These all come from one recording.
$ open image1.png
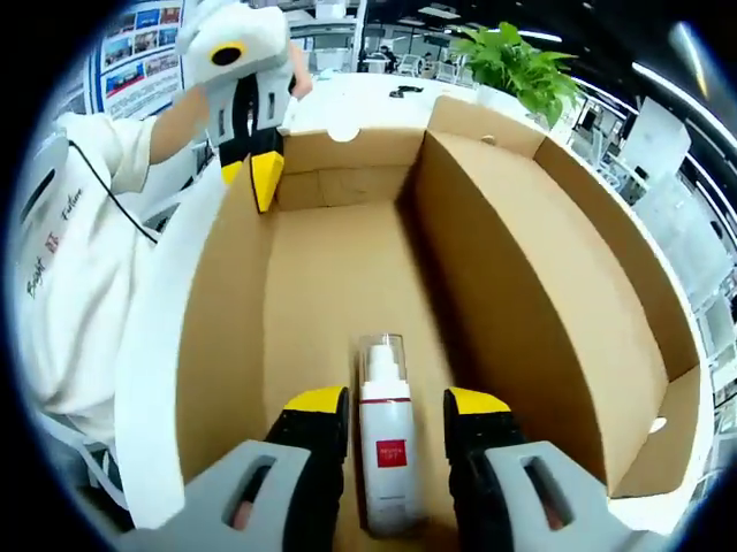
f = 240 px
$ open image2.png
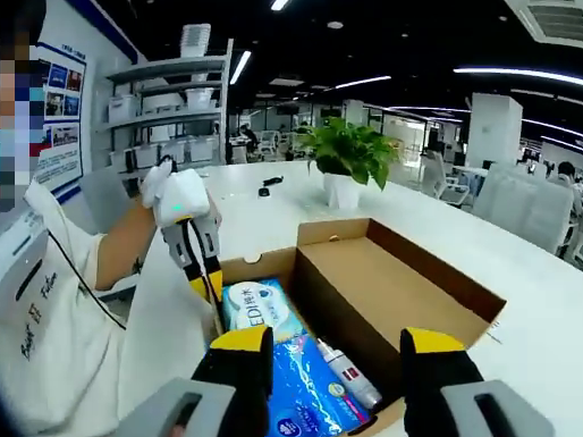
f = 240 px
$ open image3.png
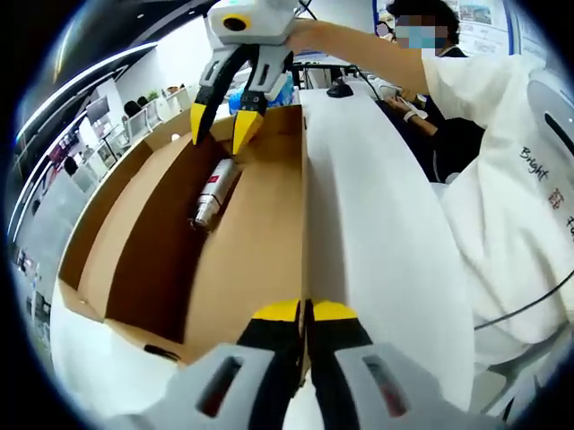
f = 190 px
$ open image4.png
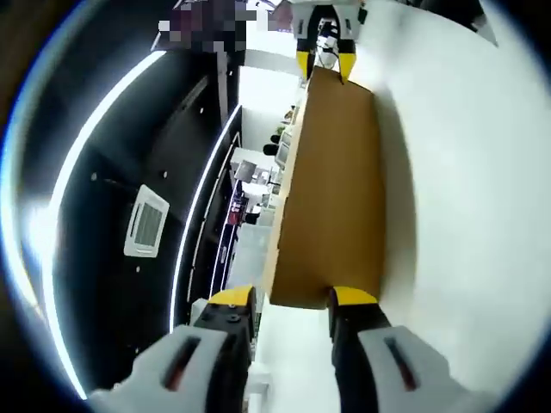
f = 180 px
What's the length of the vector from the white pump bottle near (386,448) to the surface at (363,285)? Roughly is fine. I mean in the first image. Straight line: 0.12 m.
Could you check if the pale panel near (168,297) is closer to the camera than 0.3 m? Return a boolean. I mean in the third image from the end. False
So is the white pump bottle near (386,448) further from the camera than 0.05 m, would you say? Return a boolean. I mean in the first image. True
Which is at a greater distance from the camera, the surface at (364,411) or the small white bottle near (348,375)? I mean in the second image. The small white bottle near (348,375) is farther.
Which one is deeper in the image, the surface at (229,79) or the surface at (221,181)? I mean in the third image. The surface at (221,181), it's more distant.
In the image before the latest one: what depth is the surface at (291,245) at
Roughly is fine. Its depth is about 0.20 m.
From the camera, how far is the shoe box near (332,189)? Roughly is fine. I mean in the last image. 0.14 m.
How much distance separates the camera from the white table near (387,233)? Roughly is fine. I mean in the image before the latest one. Looks like 0.20 m.
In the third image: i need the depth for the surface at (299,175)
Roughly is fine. It's 0.26 m away.
